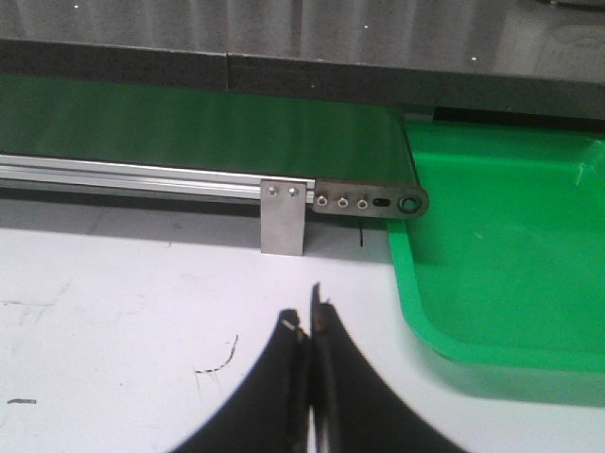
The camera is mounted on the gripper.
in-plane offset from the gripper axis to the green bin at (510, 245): Right: 0.17 m / down: 0.09 m
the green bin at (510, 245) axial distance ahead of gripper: 0.26 m
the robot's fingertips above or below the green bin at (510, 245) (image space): Below
